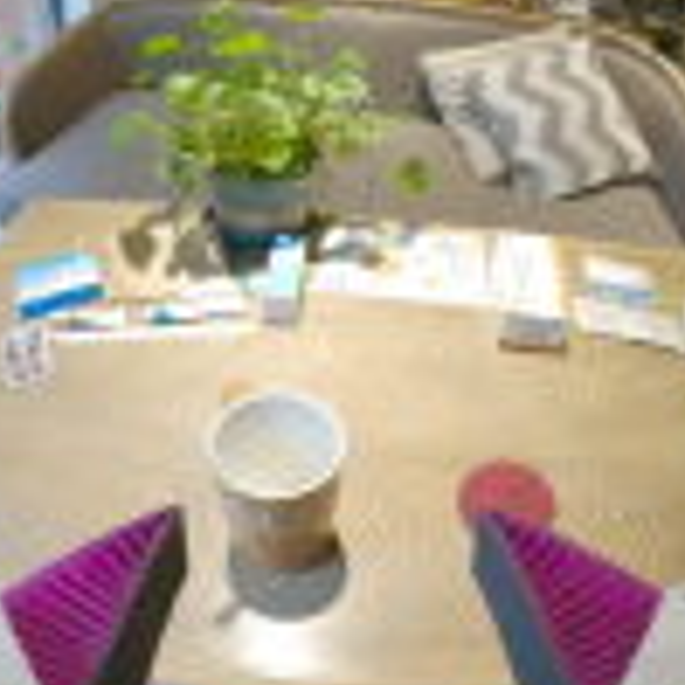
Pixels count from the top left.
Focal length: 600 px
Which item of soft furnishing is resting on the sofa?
A cushion with a zigzag pattern is resting on the sofa.
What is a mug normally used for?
A mug is normally used for holding and drinking beverages.
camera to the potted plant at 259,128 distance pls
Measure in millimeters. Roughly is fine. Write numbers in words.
Six hundred twenty-seven millimetres.
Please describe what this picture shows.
The picture shows a mug on a wooden table between two purple gripper fingers, with a red disc, a potted plant and various small boxes and packets nearby, and a sofa with a patterned cushion behind.
